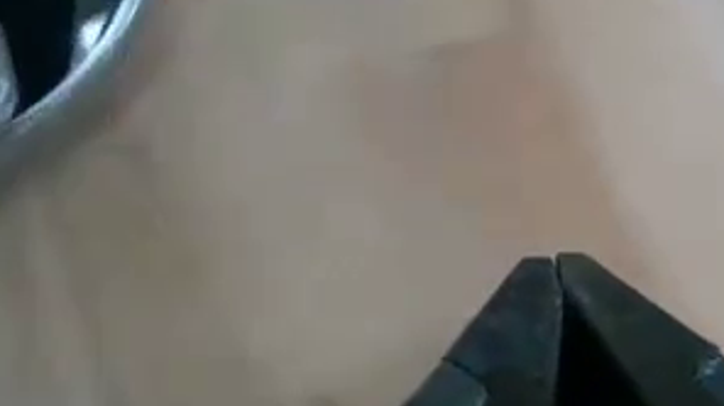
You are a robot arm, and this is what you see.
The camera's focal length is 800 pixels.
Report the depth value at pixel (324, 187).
about 14.1 cm

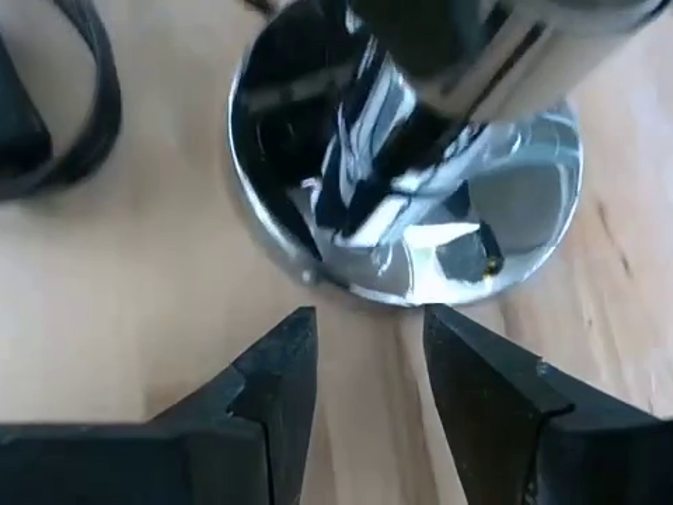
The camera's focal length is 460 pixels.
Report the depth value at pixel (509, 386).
about 6.7 cm

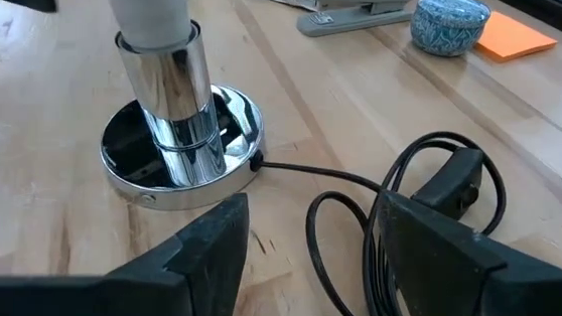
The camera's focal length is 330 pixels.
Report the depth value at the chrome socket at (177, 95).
about 16.3 cm

